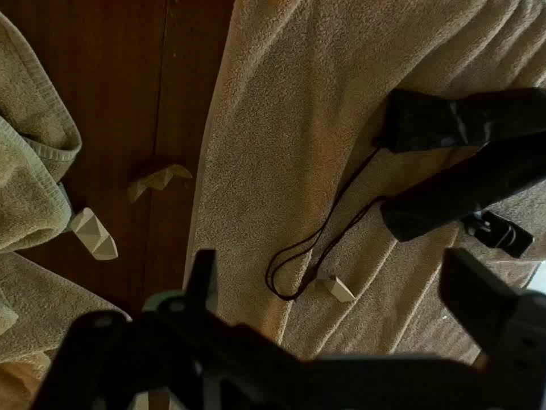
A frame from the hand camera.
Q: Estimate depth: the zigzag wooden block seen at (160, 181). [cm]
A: about 46.4 cm
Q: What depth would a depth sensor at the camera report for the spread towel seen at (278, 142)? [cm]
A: about 50.0 cm
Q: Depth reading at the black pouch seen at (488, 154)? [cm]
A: about 57.5 cm
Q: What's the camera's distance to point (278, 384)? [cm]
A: about 8.0 cm
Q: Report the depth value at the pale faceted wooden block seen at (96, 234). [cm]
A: about 47.4 cm
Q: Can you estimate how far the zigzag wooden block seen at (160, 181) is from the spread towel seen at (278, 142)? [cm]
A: about 14.6 cm
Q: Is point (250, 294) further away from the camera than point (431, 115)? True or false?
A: true
